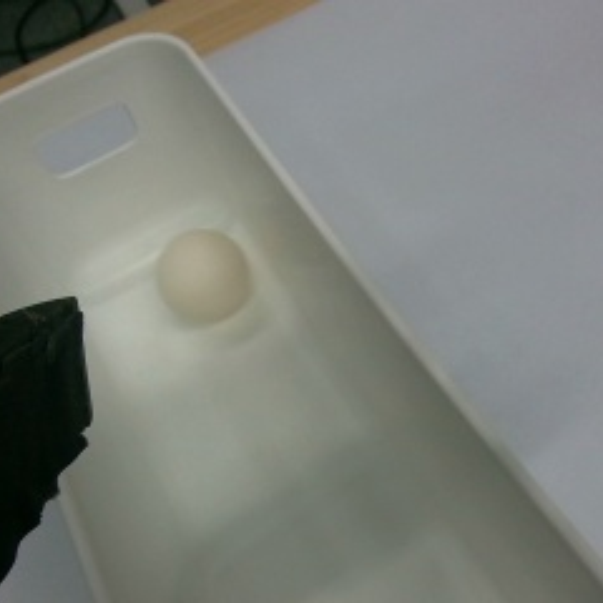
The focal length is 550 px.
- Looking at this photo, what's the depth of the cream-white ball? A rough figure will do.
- About 241 millimetres
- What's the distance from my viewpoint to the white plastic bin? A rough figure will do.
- About 218 millimetres
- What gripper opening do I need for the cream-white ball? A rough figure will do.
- About 41 millimetres
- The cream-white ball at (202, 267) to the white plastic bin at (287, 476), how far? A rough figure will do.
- About 96 millimetres
